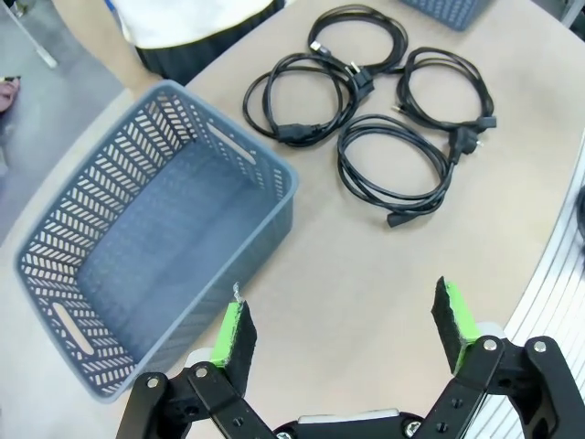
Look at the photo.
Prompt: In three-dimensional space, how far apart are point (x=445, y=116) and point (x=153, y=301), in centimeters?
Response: 49.8 cm.

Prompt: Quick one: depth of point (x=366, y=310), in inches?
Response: 15.2 in.

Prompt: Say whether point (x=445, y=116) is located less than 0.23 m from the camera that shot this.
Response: No.

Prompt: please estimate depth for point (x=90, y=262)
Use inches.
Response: 16.6 in.

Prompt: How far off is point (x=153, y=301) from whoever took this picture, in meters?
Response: 0.402 m.

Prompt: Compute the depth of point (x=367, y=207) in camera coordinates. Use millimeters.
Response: 422 mm.

